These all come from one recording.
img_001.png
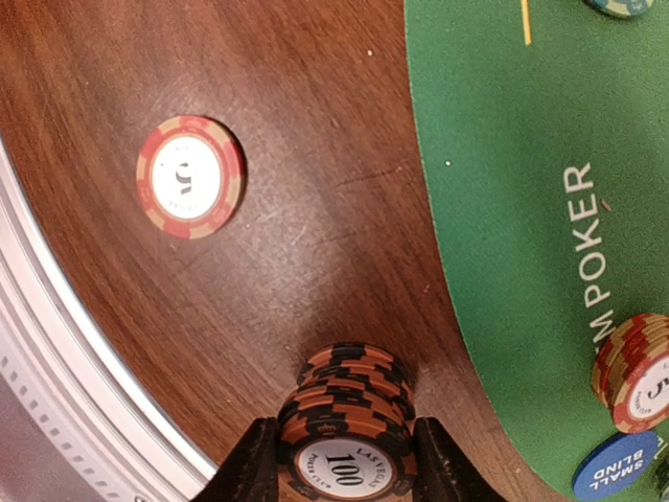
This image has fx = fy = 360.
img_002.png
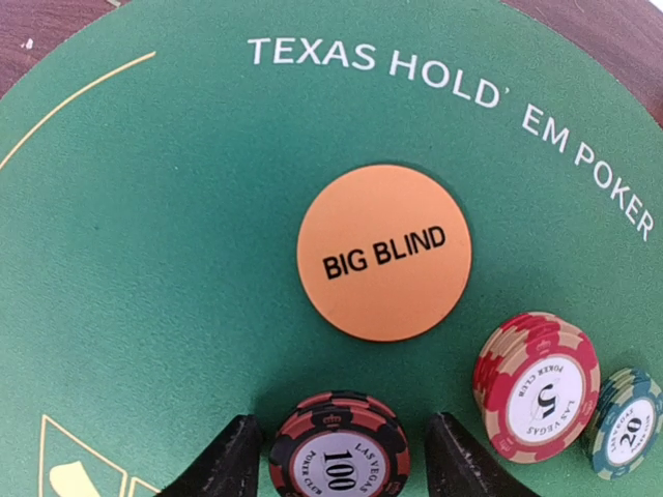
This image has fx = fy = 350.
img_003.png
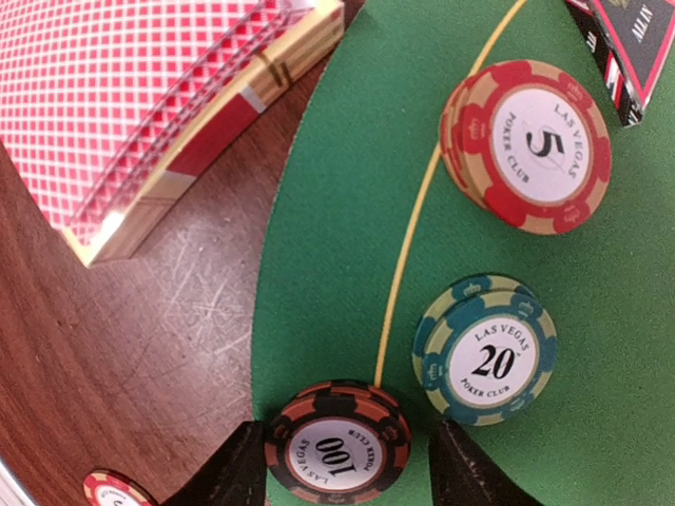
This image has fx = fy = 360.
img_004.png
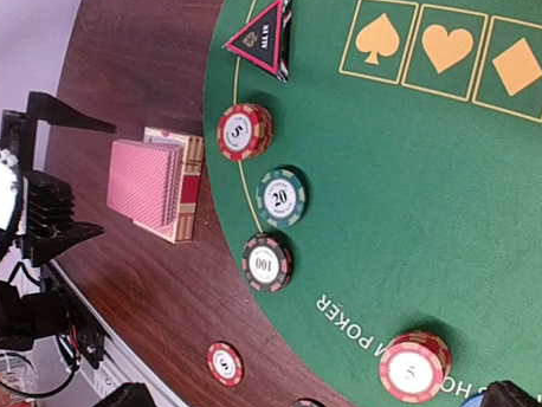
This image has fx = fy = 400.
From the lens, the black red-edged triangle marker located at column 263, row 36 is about 0.278 meters away.
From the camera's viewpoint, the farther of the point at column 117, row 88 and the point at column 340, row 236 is the point at column 117, row 88.
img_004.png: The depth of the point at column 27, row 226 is 0.220 meters.
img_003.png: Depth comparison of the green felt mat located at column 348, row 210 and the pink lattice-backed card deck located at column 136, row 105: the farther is the green felt mat.
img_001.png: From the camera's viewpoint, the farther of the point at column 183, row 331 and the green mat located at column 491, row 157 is the point at column 183, row 331.
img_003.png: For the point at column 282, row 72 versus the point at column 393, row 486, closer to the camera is the point at column 282, row 72.
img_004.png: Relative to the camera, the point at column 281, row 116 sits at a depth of 0.283 meters.
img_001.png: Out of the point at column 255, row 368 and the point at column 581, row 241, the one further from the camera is the point at column 255, row 368.
